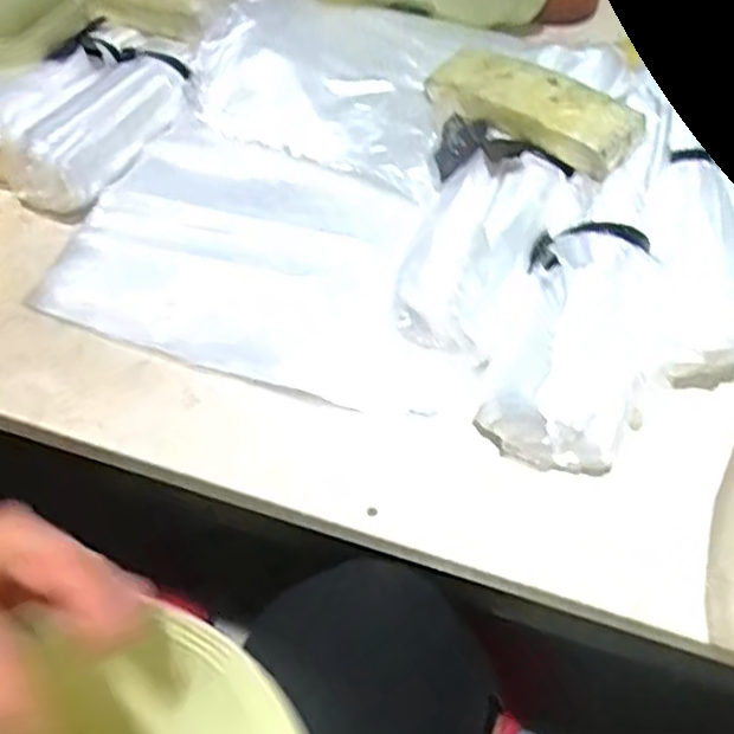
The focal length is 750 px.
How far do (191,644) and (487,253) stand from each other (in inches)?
12.76

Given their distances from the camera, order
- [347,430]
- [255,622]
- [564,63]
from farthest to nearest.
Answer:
[564,63], [347,430], [255,622]

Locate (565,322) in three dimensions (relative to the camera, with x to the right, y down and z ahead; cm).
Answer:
(12.6, -2.8, 47.7)

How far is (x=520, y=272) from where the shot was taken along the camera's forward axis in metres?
0.510

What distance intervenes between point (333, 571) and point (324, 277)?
21.6cm

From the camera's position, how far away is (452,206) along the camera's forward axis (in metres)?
0.530

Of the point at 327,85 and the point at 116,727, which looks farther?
the point at 327,85

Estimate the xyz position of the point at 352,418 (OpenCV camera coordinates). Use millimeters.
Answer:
(-10, 34, 503)

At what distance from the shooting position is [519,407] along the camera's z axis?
459mm

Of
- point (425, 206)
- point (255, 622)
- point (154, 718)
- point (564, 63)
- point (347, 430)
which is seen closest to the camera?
point (154, 718)

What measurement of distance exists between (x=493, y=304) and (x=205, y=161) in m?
0.270

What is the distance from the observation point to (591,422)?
0.450 m

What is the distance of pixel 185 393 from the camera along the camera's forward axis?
517 millimetres

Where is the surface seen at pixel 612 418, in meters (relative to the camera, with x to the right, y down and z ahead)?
(0.149, 0.031, 0.455)

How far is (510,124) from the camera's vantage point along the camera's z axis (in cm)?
57.1

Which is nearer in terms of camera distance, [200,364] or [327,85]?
[200,364]

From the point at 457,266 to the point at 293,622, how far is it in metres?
0.246

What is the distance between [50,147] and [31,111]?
0.058 metres

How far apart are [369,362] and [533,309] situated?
0.116 m

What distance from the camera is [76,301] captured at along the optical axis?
0.554m

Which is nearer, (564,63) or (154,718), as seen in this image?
(154,718)

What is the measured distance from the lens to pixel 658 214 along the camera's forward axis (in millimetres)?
537

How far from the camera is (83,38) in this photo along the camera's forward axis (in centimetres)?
65.4
